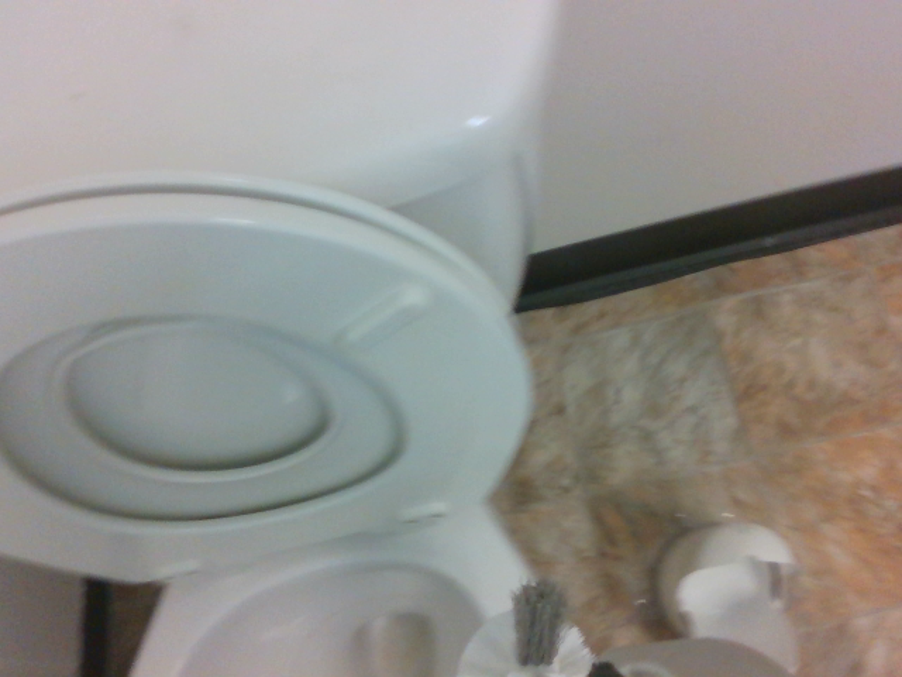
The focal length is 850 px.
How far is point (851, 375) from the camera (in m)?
1.00
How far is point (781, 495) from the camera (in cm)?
97.0
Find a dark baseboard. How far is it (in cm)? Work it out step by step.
Pixel: (658, 253)
Edges: (702, 213), (715, 265)
Apparent span = sqrt((715 - 702)^2 + (265 - 213)^2) = 54 px
Actual span ≈ 6.7 cm
Depth = focal length * actual span / apparent span = 850 * 6.7 / 54 = 105.5 cm
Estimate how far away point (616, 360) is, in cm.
105.1
